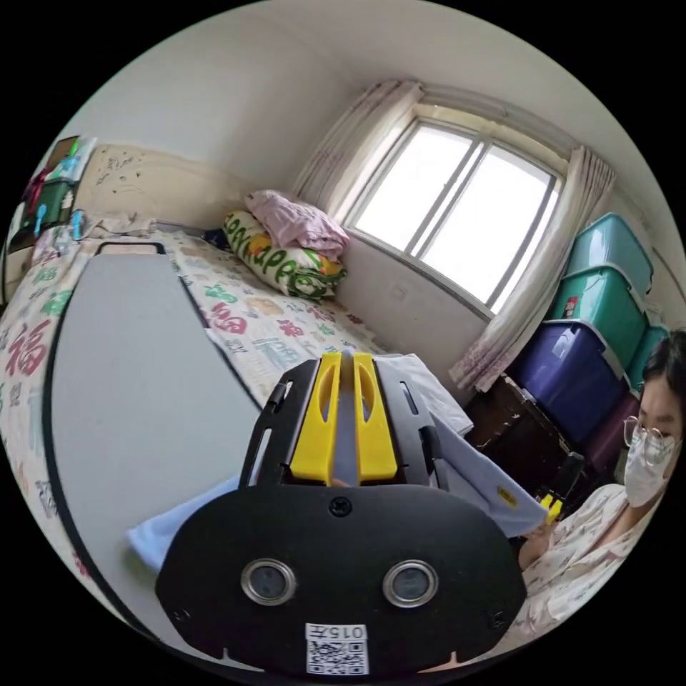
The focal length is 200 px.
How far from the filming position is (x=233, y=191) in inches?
62.52

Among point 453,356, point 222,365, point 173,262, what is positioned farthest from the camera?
point 453,356

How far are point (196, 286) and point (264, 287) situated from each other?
0.56 metres

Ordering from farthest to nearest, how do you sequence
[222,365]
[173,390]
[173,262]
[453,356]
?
1. [453,356]
2. [173,262]
3. [222,365]
4. [173,390]

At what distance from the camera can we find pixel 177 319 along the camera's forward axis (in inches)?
23.22

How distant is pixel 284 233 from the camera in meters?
1.27

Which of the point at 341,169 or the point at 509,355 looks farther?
the point at 341,169

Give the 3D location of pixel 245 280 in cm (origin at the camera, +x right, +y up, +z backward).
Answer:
(-70.3, 49.4, -126.9)

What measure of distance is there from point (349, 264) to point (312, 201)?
34.83 inches

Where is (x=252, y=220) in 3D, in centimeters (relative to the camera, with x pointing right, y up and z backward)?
(-84.2, 118.6, -149.3)

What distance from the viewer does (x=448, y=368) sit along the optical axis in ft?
4.89

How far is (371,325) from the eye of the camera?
5.932 feet

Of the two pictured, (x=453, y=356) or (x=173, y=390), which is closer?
(x=173, y=390)

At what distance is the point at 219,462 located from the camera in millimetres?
344

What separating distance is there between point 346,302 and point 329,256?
18.24 inches

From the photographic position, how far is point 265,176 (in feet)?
5.63

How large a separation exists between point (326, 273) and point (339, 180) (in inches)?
40.32

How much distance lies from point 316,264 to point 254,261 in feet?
1.64

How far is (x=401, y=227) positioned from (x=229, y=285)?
169.7cm

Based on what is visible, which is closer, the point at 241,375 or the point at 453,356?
the point at 241,375

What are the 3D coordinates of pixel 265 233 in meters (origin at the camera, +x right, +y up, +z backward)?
(-0.653, 0.964, -1.415)

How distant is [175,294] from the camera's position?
2.266 ft

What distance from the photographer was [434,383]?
2.693 feet
